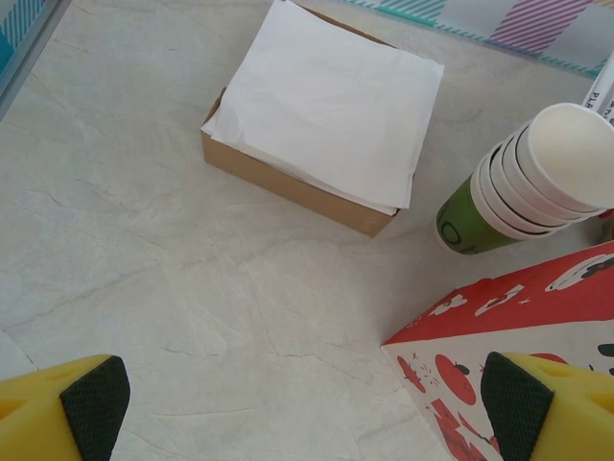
Q: Tell me how much farther the gripper must advance to line up with the bag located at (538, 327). I need it in mm. Number only.
A: 71
Q: Would the gripper still be short of the brown box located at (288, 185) after advancing 200 millimeters in the direction it points?
A: yes
Q: What side-to-side motion aligns the claw with the brown box? I need it in mm. Number only. Count right as positive.
A: -13
Q: From the jaws, how far left or right is the bag? I need it in mm. Number only. Positive means right.
A: 112
